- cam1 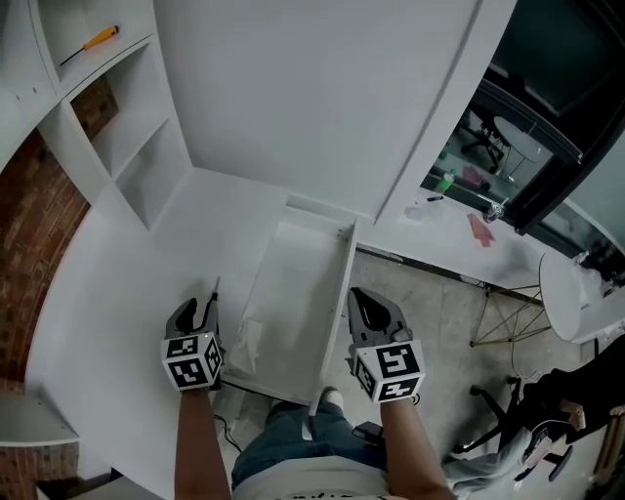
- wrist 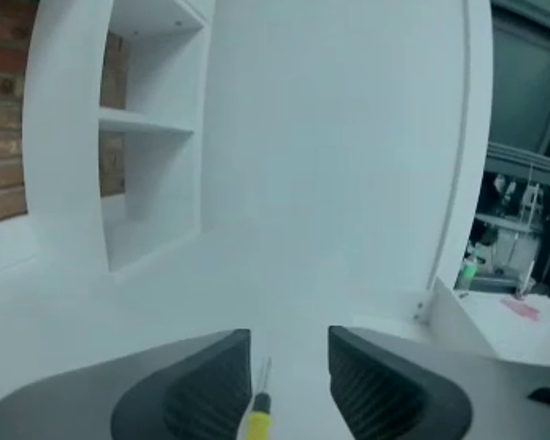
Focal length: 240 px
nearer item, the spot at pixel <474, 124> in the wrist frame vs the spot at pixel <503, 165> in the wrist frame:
spot at pixel <474, 124> in the wrist frame
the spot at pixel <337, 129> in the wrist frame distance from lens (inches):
29.3
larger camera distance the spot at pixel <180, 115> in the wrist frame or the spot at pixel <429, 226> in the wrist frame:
spot at pixel <429, 226> in the wrist frame
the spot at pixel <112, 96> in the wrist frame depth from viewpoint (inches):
22.1
